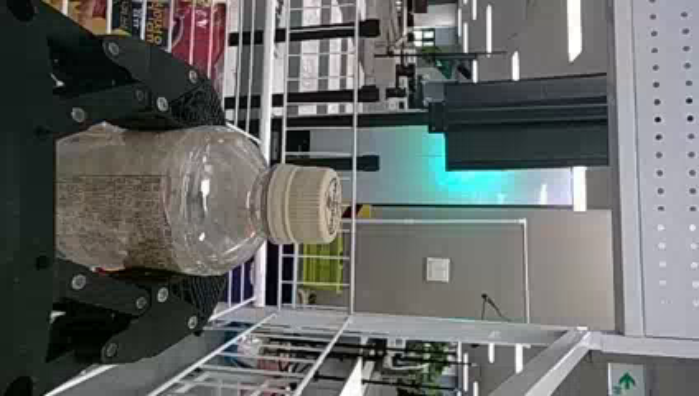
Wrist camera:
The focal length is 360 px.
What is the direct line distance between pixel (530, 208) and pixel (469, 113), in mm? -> about 876 millimetres
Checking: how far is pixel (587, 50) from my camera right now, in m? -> about 3.28 metres
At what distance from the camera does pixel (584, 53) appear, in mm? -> about 3333 millimetres
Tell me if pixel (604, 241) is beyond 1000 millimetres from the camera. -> yes
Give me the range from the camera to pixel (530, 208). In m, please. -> about 1.85 metres
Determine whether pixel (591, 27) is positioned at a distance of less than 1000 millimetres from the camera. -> no
